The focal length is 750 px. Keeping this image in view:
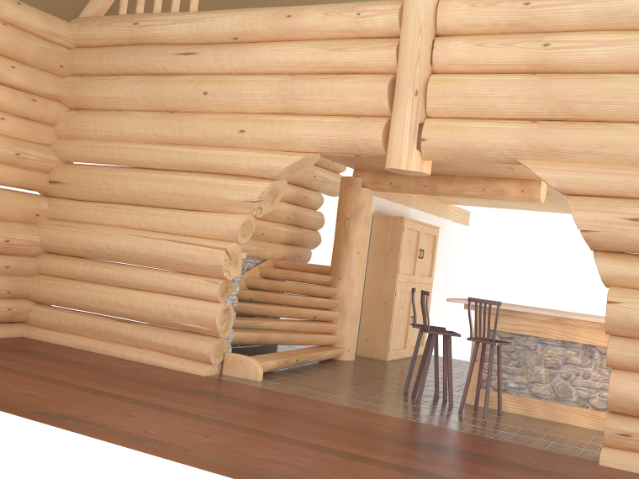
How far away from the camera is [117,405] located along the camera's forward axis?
22.4 ft

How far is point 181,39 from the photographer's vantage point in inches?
379

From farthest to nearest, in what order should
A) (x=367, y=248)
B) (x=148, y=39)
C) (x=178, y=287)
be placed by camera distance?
(x=367, y=248) → (x=148, y=39) → (x=178, y=287)

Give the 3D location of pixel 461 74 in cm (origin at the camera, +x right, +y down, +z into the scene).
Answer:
(149, -174, 784)

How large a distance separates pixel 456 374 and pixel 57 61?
7443 millimetres

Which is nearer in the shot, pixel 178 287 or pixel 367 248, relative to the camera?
pixel 178 287

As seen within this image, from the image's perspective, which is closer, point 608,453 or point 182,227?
point 608,453

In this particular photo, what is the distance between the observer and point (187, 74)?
9.61 metres

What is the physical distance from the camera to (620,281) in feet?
22.8

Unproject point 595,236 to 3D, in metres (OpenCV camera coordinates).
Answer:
(2.59, -0.03, 6.94)

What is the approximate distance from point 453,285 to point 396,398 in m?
8.43

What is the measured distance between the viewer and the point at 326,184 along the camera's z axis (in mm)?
13525

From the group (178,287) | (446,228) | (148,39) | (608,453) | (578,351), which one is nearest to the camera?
(608,453)

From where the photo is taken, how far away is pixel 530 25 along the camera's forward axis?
24.7ft

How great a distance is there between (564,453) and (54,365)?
18.2 feet

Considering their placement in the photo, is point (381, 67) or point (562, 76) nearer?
point (562, 76)

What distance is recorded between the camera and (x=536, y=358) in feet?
28.9

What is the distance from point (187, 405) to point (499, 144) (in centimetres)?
401

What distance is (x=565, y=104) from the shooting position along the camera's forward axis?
7221 millimetres

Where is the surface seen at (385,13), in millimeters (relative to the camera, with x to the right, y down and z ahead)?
(726, -2489, 8209)

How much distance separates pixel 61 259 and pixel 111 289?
991 mm

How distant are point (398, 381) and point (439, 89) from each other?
4.31 m

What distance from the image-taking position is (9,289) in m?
10.0
